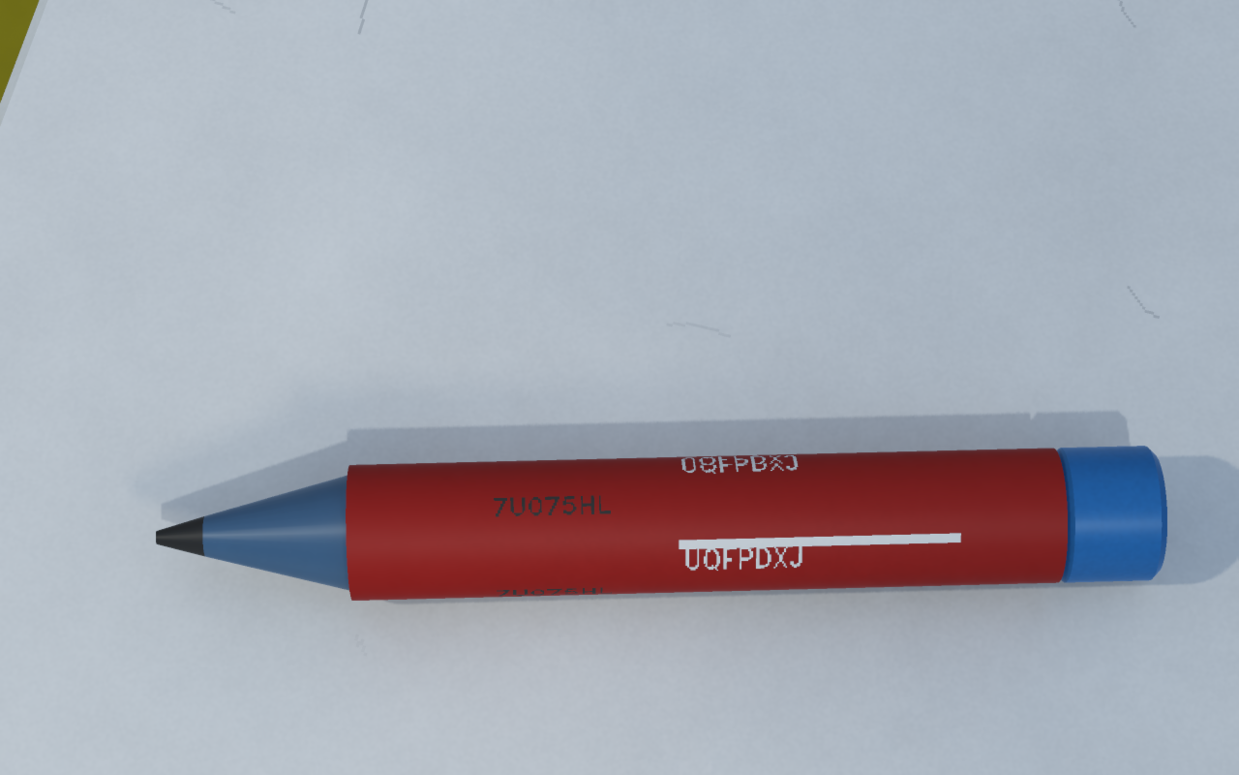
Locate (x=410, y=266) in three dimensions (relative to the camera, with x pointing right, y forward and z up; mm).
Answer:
(-30, 395, 17)

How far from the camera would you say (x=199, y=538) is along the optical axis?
0.367 meters

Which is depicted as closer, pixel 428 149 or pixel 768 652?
pixel 768 652

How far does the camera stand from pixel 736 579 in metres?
0.366

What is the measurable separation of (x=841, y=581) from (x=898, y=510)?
13mm

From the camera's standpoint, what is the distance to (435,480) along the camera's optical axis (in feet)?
1.195

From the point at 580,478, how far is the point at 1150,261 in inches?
3.70

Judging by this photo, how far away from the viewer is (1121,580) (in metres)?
0.370

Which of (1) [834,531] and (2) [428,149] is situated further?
(2) [428,149]

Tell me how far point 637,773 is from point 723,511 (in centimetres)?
3.8

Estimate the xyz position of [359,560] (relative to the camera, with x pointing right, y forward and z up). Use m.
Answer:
(-0.034, 0.361, -0.023)

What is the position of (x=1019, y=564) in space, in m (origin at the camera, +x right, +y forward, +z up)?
(0.054, 0.365, -0.024)

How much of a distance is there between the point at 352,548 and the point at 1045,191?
0.117 meters

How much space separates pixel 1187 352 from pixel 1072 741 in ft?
0.200

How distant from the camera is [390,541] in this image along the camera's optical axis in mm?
361

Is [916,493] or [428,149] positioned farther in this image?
[428,149]

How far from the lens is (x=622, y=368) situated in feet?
1.278

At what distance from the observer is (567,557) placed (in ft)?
1.188

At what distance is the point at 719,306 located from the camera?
0.393 m

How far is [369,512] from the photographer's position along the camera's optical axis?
361mm

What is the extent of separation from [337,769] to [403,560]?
0.031 m
